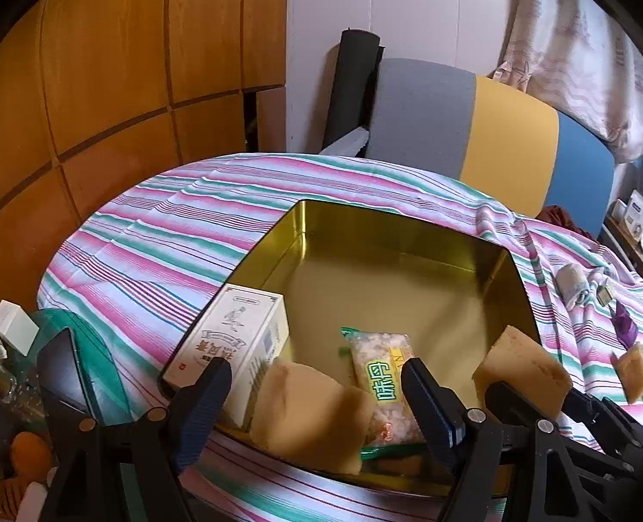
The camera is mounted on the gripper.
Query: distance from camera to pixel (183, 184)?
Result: 49.9 centimeters.
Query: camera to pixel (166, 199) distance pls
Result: 44.6 centimeters.
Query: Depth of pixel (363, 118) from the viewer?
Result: 99.7 centimeters.
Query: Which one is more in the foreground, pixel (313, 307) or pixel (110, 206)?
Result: Pixel (313, 307).
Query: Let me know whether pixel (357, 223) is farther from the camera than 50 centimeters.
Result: No.
